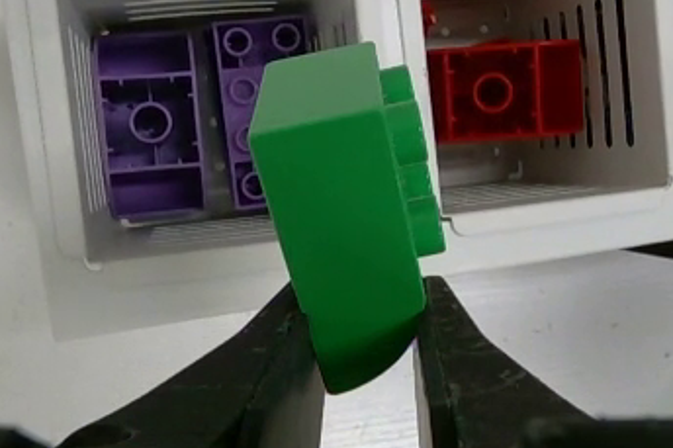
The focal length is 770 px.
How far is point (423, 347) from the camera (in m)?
0.112
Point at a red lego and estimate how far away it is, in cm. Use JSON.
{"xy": [493, 89], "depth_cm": 26.1}
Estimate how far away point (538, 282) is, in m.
0.365
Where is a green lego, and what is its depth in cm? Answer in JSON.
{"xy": [337, 137], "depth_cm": 10.6}
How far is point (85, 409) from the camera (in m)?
0.312
